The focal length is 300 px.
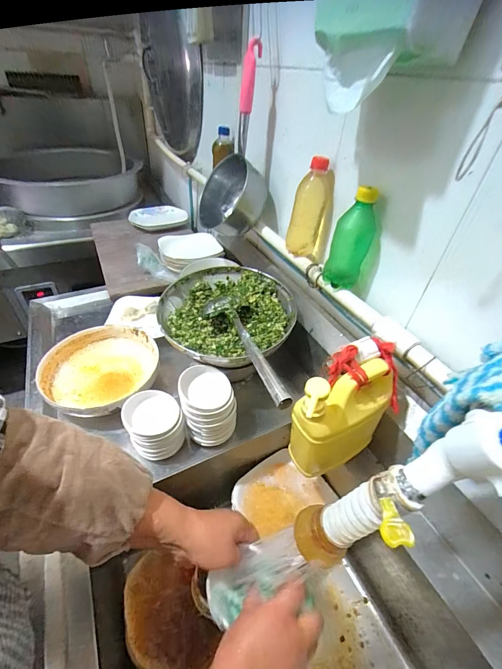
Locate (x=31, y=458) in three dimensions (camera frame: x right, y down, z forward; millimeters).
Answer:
(-199, 113, 276)

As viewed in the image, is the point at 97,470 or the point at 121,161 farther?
the point at 121,161

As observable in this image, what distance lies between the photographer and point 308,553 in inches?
9.88

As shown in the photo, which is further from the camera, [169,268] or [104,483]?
[169,268]

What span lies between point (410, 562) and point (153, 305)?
75.9 cm

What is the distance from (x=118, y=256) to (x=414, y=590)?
3.617ft

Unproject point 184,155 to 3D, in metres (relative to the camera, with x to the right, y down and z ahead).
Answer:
(-0.274, -0.739, 1.256)

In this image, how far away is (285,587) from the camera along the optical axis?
34.2 cm

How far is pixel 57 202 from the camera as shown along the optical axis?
4.042ft

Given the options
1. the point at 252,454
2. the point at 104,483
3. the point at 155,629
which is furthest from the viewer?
the point at 252,454

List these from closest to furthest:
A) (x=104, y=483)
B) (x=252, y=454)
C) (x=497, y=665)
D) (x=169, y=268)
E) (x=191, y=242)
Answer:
1. (x=104, y=483)
2. (x=497, y=665)
3. (x=252, y=454)
4. (x=169, y=268)
5. (x=191, y=242)

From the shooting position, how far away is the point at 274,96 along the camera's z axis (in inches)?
27.06

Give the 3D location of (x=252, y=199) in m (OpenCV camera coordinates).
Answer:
(0.003, -0.301, 0.679)

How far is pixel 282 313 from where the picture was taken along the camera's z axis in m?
0.640

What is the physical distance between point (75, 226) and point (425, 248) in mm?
1327

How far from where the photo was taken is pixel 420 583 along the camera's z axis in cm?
45.8

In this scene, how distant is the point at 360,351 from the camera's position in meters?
0.413

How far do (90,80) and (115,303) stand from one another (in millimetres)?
1239

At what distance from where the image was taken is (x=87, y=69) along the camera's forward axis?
4.381ft

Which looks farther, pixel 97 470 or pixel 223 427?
pixel 223 427

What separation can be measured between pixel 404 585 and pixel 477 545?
0.474 ft

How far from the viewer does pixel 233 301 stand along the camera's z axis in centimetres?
63.0

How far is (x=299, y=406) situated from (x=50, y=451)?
0.929 feet
